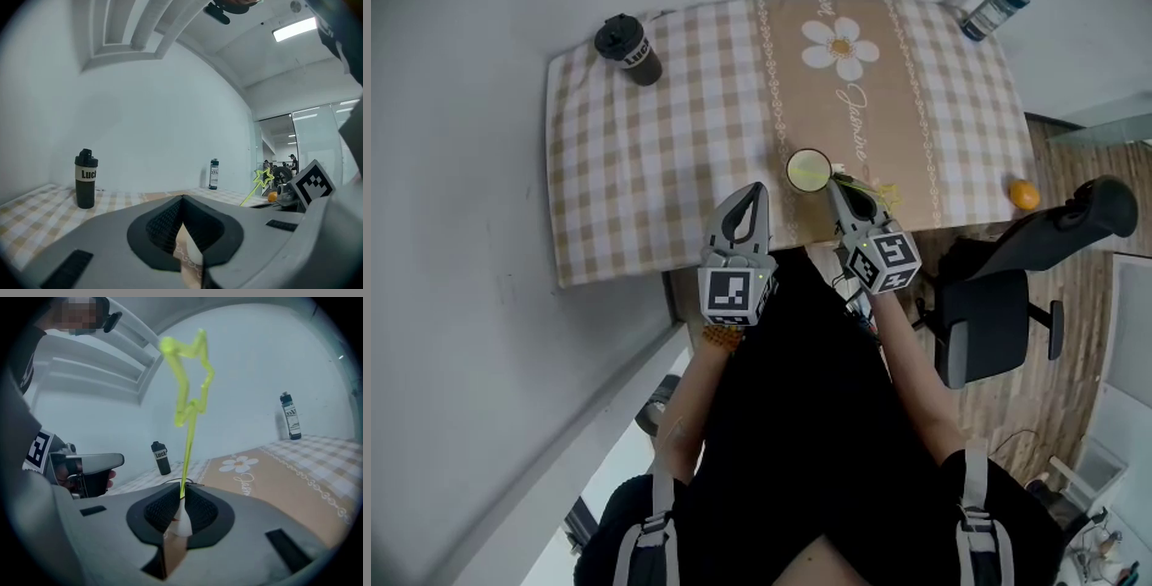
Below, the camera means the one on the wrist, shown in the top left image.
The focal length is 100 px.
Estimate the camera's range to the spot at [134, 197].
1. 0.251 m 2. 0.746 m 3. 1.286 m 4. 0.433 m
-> 4
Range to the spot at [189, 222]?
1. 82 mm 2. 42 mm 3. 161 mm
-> 1
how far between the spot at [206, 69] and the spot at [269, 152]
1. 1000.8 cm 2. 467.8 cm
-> 2
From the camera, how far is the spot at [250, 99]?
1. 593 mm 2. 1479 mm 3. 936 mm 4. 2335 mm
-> 4
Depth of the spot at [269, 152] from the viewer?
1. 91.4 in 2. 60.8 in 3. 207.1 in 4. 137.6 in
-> 4
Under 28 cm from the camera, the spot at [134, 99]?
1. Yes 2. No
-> 2
